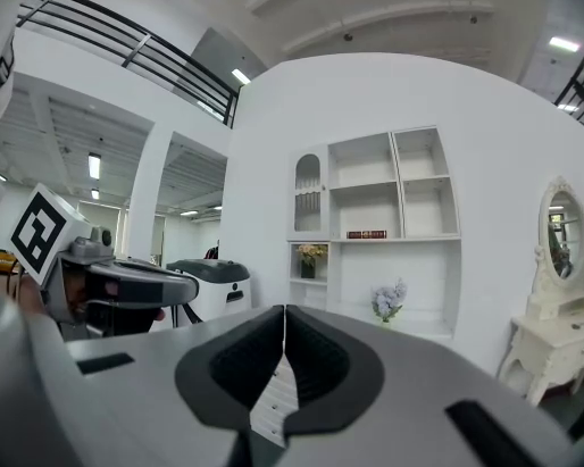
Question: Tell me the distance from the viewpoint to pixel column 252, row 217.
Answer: I'd say 1.690 metres.

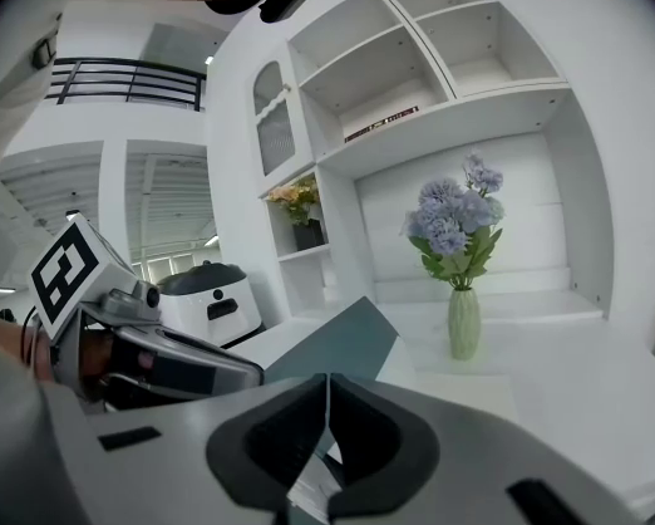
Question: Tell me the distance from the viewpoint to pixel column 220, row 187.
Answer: I'd say 1.485 metres.

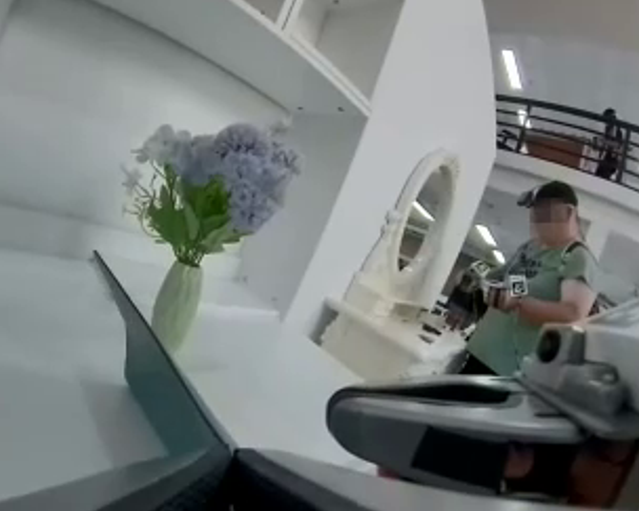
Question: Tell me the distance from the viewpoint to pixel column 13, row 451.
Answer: I'd say 0.132 metres.

